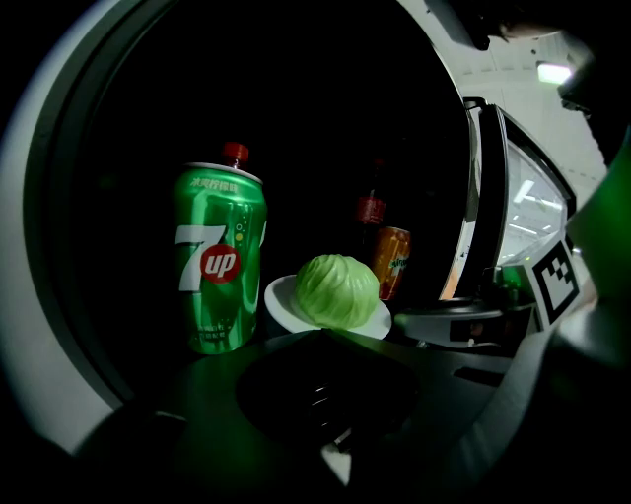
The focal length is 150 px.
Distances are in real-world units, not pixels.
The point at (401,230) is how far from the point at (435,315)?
12.6 centimetres
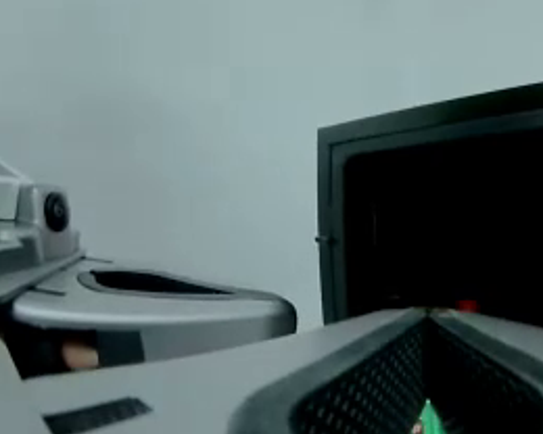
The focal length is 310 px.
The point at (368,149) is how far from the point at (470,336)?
21.6 centimetres
